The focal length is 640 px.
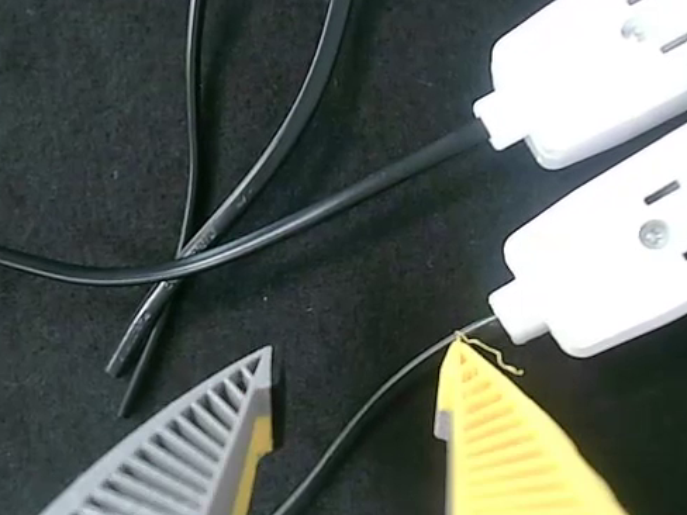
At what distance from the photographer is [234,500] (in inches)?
3.69

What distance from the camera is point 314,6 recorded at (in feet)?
0.55

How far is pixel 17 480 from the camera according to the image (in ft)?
0.53

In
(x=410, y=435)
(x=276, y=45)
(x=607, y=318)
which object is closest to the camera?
(x=607, y=318)

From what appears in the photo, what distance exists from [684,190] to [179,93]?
0.400 feet

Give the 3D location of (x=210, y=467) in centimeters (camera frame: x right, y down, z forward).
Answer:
(-1.9, 3.1, 9.2)

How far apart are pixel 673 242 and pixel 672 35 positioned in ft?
0.14

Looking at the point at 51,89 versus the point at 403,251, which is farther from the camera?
the point at 51,89

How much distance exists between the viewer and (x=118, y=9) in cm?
18.0

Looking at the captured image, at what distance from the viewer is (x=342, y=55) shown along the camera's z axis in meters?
0.16

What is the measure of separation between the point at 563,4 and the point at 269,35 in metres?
0.07

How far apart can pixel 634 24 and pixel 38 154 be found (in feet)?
0.50

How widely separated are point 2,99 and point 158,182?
5.9 centimetres

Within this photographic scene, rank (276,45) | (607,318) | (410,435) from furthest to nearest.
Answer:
(276,45) > (410,435) > (607,318)

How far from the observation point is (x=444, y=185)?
152 millimetres

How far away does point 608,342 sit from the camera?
12.5 centimetres

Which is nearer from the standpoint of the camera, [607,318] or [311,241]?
[607,318]

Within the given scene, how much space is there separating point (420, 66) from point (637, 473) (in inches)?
4.04

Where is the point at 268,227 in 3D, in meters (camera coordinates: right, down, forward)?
(-0.018, -0.007, 0.150)

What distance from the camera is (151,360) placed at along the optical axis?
160 mm

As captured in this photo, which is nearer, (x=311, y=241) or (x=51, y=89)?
(x=311, y=241)

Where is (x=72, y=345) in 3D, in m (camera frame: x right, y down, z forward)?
(-0.071, 0.023, 0.166)

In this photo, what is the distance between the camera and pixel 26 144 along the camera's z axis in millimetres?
179
